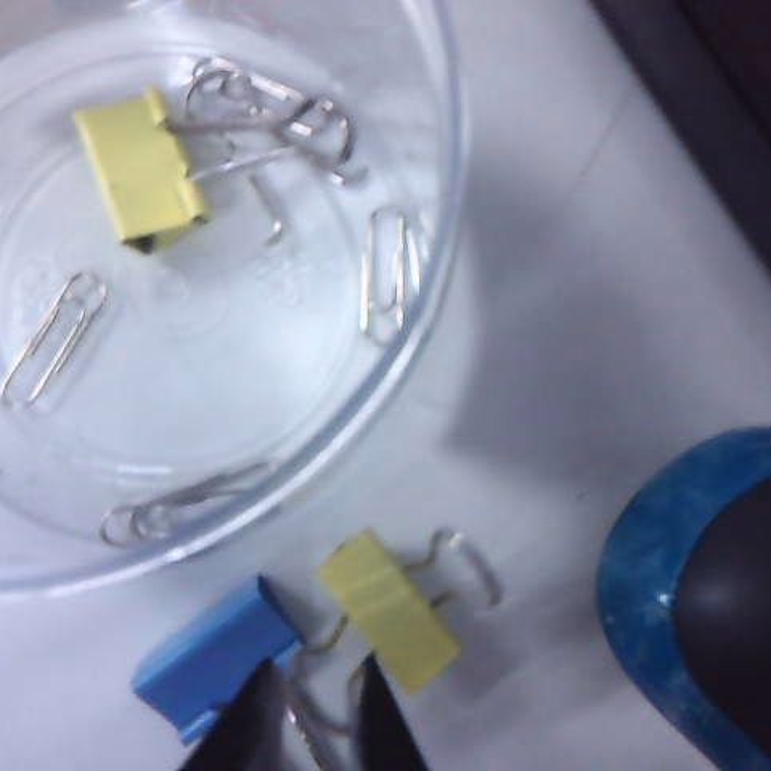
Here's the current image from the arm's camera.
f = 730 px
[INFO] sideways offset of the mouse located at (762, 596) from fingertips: 6.2 cm right
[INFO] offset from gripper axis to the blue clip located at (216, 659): 2.1 cm left, 2.2 cm down
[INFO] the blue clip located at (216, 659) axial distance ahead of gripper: 1.8 cm
